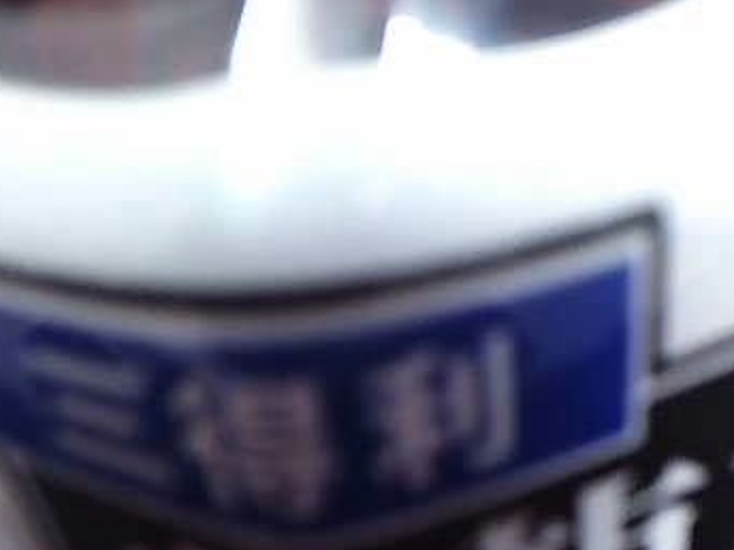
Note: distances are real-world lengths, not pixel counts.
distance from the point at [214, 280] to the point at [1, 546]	0.022 m.
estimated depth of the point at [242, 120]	0.046 m.
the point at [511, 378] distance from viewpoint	0.044 m.
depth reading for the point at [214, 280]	0.044 m.
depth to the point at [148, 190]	0.046 m.
